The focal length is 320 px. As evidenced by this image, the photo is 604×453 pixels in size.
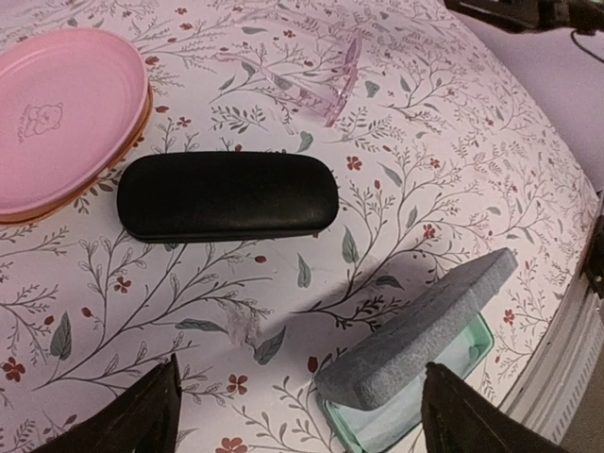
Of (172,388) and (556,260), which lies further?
(556,260)

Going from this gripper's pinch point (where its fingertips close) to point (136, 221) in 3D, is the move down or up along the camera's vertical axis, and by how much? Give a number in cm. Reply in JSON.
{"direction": "up", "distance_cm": 5.2}

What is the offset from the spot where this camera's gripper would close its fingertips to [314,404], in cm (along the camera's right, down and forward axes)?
(1.0, 7.5, 10.6)

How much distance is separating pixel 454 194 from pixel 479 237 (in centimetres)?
5.3

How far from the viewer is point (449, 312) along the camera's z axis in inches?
6.31

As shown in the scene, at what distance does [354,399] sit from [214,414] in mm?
100

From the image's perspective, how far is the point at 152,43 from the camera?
0.958 feet

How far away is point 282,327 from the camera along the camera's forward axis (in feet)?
0.711

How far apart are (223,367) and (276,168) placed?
0.466 ft

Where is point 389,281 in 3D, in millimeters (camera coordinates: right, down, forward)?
(74, 49, 254)

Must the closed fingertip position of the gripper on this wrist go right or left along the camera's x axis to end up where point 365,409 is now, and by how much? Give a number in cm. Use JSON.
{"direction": "right", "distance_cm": 3.1}

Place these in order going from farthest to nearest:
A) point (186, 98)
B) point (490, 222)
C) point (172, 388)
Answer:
point (490, 222), point (186, 98), point (172, 388)

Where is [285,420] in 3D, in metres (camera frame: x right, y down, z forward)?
(-0.009, 0.134, 0.190)

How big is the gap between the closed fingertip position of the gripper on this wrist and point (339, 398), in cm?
7.7

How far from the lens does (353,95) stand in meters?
0.335

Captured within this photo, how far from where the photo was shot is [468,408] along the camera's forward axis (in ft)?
0.209

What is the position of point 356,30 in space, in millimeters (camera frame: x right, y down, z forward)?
(82, -275, 403)

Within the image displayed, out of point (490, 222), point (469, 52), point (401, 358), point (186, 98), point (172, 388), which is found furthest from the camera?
point (469, 52)

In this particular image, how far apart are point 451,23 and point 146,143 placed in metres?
0.656

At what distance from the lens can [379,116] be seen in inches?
13.10

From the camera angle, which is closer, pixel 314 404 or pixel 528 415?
pixel 314 404

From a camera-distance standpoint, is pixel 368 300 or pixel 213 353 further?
pixel 368 300

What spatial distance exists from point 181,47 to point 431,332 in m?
0.348

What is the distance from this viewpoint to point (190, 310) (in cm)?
20.3

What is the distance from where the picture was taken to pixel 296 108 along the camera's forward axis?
0.303 m

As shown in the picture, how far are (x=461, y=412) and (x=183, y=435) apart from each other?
17.8 cm

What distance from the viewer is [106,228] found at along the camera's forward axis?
207 mm
